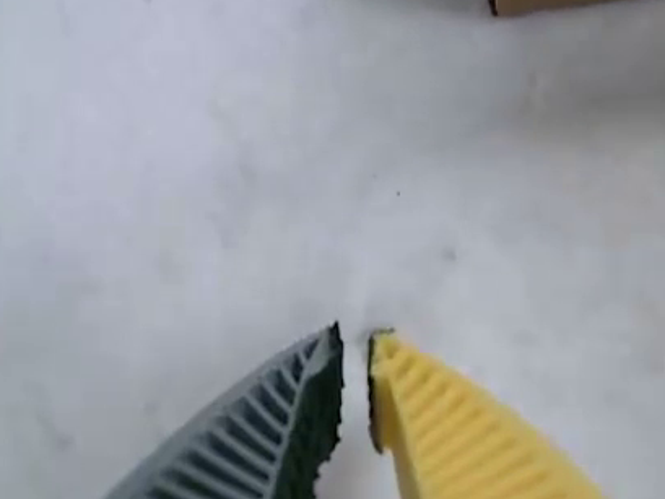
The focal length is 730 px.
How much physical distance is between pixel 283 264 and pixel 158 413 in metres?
0.043

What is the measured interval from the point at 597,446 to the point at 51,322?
127 millimetres

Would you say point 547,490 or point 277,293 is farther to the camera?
point 277,293

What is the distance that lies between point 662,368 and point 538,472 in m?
0.059

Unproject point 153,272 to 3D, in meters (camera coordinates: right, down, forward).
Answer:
(-0.042, 0.005, 0.179)

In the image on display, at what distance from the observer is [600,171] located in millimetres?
155

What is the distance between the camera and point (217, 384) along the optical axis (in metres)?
0.166

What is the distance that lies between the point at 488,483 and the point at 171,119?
0.436ft

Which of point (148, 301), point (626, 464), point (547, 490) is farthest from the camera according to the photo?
point (148, 301)

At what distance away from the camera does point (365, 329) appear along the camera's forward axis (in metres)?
0.160

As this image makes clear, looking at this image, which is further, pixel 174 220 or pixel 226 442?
pixel 174 220

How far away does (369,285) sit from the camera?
16.3 cm

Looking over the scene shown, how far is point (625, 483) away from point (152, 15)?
0.167m

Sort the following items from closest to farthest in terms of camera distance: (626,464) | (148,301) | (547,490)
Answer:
(547,490) → (626,464) → (148,301)

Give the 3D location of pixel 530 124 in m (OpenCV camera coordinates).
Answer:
(0.045, -0.029, 0.164)

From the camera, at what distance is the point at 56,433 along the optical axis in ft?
0.569

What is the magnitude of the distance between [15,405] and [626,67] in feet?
0.527

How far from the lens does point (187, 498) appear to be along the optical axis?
0.299ft

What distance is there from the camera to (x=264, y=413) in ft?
0.355

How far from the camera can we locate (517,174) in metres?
0.161

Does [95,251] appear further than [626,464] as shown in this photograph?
Yes

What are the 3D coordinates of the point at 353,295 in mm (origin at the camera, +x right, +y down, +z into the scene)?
(5, 10, 163)

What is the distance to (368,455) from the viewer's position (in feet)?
0.495
